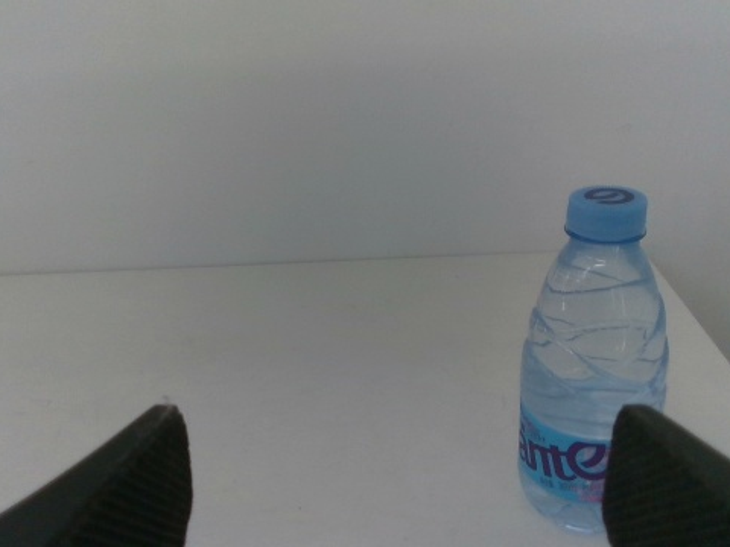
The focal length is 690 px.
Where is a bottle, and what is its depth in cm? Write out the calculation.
Position in the image: (596, 350)
Edge pixels: (522, 355), (666, 363)
Apparent size = √((666 − 522)² + (363 − 355)²) = 144 px
Physical size ≈ 6.2 cm
Distance from the camera = focal length × physical size ÷ apparent size = 690 × 6.2 ÷ 144 = 29.7 cm
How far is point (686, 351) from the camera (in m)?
0.484
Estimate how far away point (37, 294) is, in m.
0.586
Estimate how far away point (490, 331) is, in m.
0.516
